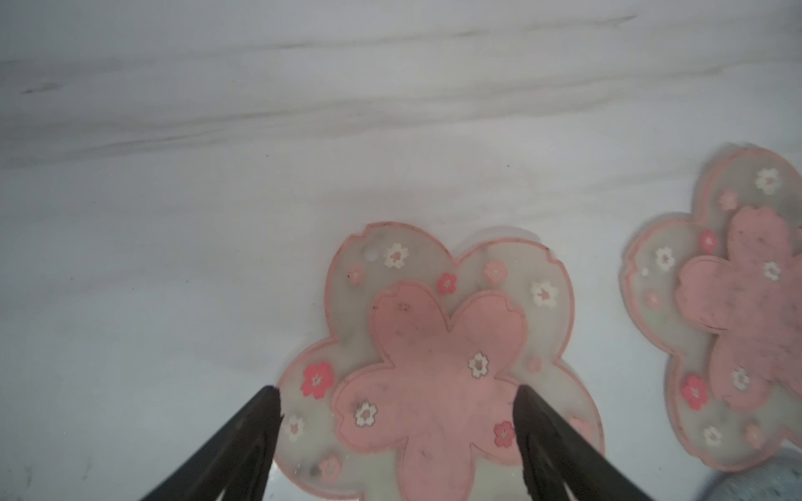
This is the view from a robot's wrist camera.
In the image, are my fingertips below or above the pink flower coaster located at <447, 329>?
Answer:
below
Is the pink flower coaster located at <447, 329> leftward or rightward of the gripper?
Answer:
right
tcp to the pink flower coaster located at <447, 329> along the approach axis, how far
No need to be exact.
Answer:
~4 cm
